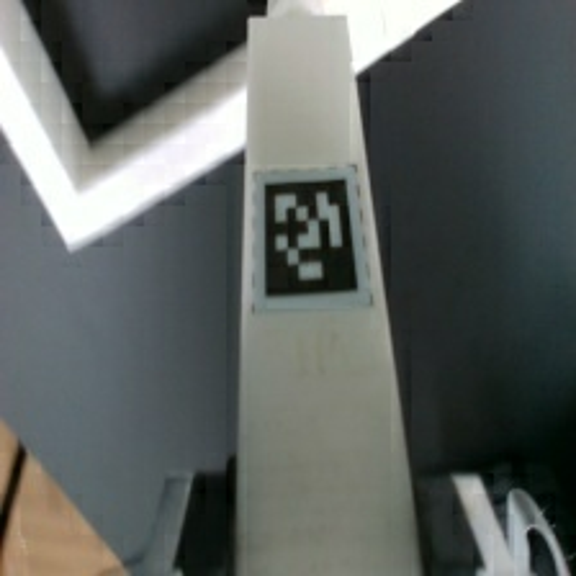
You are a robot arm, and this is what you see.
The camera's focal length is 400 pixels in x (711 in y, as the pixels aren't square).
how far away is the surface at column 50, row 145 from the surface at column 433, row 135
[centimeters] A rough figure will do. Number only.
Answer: 24
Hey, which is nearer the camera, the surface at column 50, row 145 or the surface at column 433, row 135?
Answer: surface at column 50, row 145
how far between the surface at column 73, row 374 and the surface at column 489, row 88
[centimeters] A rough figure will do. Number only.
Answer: 35
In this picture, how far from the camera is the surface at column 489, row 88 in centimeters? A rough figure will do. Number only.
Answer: 28
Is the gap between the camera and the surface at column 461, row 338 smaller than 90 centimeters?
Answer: yes
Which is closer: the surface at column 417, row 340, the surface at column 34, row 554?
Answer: surface at column 417, row 340
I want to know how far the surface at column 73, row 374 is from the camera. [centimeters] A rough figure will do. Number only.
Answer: 35
